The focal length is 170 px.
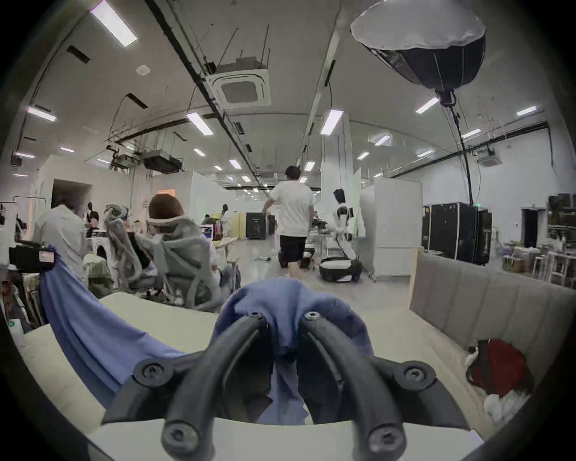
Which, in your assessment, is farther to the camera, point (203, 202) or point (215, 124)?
point (203, 202)

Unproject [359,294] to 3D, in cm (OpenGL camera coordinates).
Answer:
(99.7, -89.6, -215.3)

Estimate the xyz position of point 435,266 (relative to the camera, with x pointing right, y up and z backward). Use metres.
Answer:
(0.734, -0.176, -0.633)

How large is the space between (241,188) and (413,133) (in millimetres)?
8453

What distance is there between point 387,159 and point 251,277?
7.531 metres

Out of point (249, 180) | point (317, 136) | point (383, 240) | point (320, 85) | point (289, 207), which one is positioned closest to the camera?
point (289, 207)

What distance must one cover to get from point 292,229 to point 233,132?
4733 millimetres

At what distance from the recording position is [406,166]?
6393 millimetres

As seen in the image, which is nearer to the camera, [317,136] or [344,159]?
[344,159]

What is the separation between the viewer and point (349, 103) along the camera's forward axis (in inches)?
176.78

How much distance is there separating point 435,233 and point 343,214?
262.4 cm

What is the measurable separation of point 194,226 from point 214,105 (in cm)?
376.9

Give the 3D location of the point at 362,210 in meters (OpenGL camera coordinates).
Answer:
(1.522, 0.422, -3.279)

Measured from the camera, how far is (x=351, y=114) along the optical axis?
16.608ft

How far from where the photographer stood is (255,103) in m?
2.624

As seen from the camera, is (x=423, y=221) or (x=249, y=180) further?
(x=249, y=180)

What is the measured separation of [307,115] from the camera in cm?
531.9

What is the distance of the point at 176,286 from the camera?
907 millimetres

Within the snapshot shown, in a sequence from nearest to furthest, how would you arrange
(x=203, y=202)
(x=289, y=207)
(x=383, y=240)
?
(x=289, y=207), (x=383, y=240), (x=203, y=202)

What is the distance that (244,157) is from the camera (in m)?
6.680

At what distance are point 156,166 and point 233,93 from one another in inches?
201.37

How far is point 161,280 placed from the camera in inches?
51.13

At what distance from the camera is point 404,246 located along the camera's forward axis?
256.8cm
